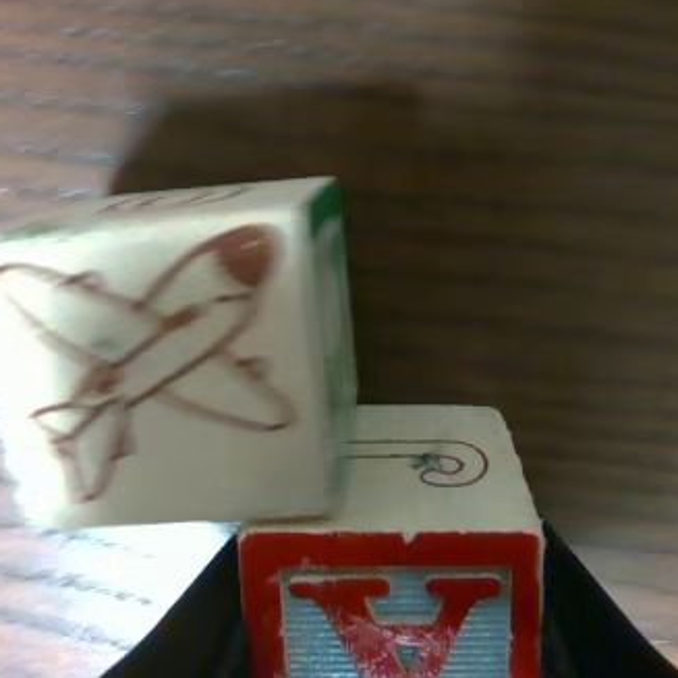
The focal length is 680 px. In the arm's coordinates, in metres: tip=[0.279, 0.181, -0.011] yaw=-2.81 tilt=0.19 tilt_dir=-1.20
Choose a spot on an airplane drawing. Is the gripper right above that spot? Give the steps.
Airplane drawing: pixel (148, 341)
Spot straight below the gripper: (382, 573)
Offset right in the image ≈ -0.020 m
Offset up in the image ≈ 0.041 m
Image right, in the arm's axes = (cos(yaw), sin(yaw)) = (cos(-2.81), sin(-2.81)) = (-0.946, -0.326)
Image up, in the arm's axes = (-sin(yaw), cos(yaw)) = (0.326, -0.946)
Move = offset right × image right + offset up × image up = -0.020 × (-0.946, -0.326) + 0.041 × (0.326, -0.946) = (0.032, -0.032) m
Goal = tip + move = (0.279, 0.181) + (0.032, -0.032) = (0.311, 0.149) m
Distance to move = √(0.032² + (-0.032)²) = 0.045 m
Lined up (within 0.02 m)? 0.045 ≥ 0.02, so no
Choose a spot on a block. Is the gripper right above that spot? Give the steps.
Block: pixel (392, 587)
Spot straight below the gripper: (382, 573)
Offset right in the image ≈ 0.002 m
Offset up in the image ≈ 0.015 m, ignoring height (the point only appears below the landing spot because of the viewpoint)
Image right, in the arm's axes = (cos(yaw), sin(yaw)) = (cos(-2.81), sin(-2.81)) = (-0.946, -0.326)
Image up, in the arm's axes = (-sin(yaw), cos(yaw)) = (0.326, -0.946)
Move = offset right × image right + offset up × image up = 0.002 × (-0.946, -0.326) + 0.015 × (0.326, -0.946) = (0.003, -0.015) m
Goal = tip + move = (0.279, 0.181) + (0.003, -0.015) = (0.282, 0.166) m
Distance to move = √(0.003² + (-0.015)²) = 0.015 m
Lined up (within 0.02 m)? 0.015 < 0.02, so yes
